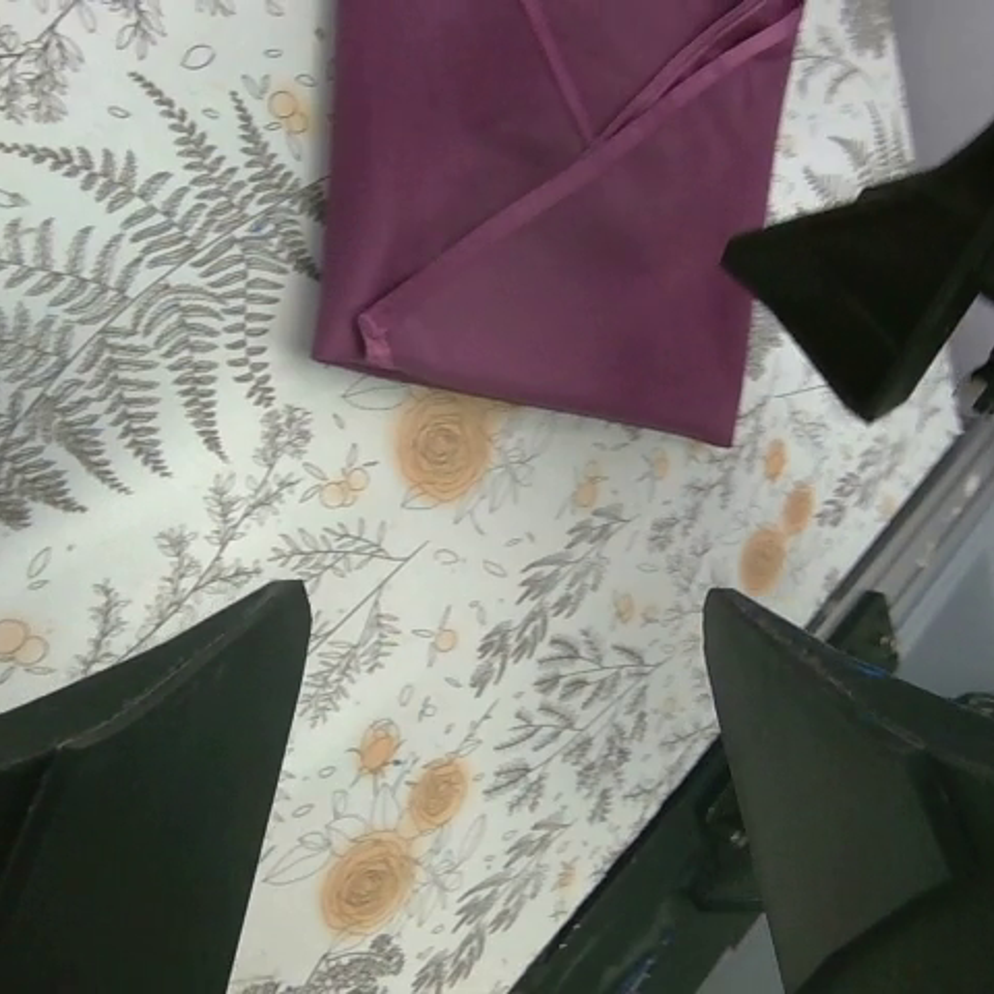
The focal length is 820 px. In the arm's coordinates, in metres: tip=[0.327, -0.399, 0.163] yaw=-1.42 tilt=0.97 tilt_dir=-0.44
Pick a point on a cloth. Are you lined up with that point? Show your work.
Cloth: pixel (551, 164)
Spot straight below the gripper: (227, 517)
Gap right in the image ≈ 0.126 m
Gap up in the image ≈ 0.129 m
Image right, in the arm's axes = (cos(yaw), sin(yaw)) = (cos(-1.42), sin(-1.42)) = (0.150, -0.989)
Image up, in the arm's axes = (-sin(yaw), cos(yaw)) = (0.989, 0.150)
Move = gap right × image right + gap up × image up = 0.126 × (0.150, -0.989) + 0.129 × (0.989, 0.150) = (0.146, -0.105) m
Target = tip + move = (0.327, -0.399) + (0.146, -0.105) = (0.473, -0.504) m
Distance to move = √(0.146² + (-0.105)²) = 0.180 m
Lined up (within 0.02 m)? 0.180 ≥ 0.02, so no
